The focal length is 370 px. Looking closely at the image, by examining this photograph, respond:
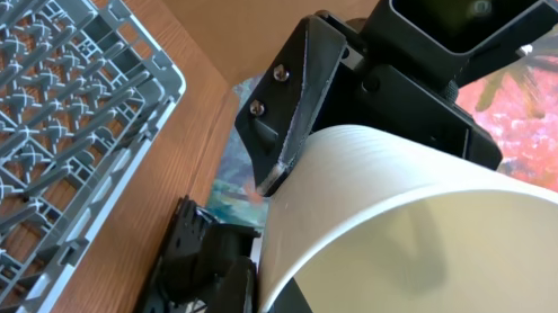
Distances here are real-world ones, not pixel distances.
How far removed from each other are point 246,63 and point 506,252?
847 mm

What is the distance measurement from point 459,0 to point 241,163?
0.971 meters

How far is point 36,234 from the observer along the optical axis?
390mm

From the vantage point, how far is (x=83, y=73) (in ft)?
1.653

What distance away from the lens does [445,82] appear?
0.575 ft

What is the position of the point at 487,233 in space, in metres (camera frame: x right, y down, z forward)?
(0.063, 0.023, 0.114)

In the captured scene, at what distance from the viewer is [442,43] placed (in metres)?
0.163

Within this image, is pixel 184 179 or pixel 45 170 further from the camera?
pixel 184 179

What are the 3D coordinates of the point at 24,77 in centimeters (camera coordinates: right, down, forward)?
(-31.6, -9.9, 43.0)

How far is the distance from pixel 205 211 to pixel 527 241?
55.6 cm

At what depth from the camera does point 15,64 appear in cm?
41.9

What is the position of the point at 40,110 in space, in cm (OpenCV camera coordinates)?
(-29.7, -5.7, 43.4)

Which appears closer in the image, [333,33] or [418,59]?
[333,33]

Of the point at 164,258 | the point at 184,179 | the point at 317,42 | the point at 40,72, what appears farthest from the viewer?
the point at 184,179

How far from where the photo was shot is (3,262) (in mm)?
351

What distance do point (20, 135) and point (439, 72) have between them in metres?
0.435

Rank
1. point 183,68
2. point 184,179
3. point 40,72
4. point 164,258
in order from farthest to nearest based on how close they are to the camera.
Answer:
point 183,68 > point 184,179 > point 164,258 > point 40,72

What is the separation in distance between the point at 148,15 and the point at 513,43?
0.722 m

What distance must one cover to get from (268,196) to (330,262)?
1.48 inches

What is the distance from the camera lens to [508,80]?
2.884ft

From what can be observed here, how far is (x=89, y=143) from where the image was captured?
47.1 centimetres

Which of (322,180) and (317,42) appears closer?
(322,180)

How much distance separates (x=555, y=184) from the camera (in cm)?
106.0
